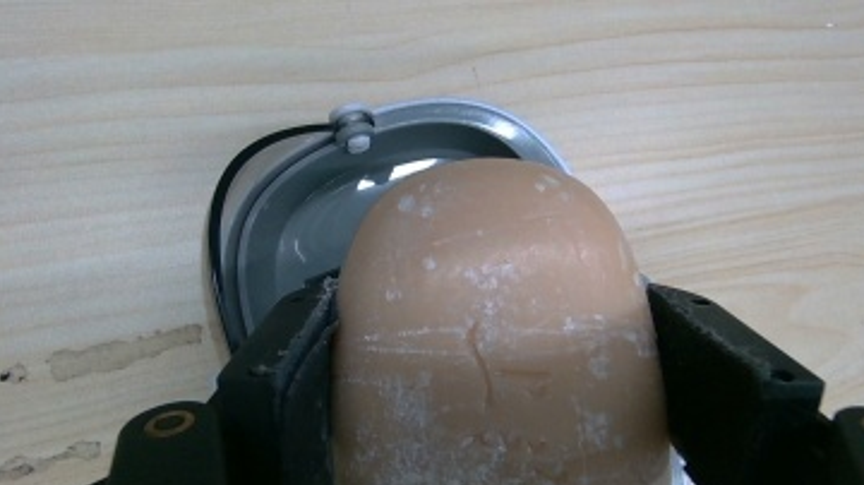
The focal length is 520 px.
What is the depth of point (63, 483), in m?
0.134
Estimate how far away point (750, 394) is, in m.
0.068
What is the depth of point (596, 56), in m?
0.196
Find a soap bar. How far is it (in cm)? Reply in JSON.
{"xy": [500, 438], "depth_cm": 7.4}
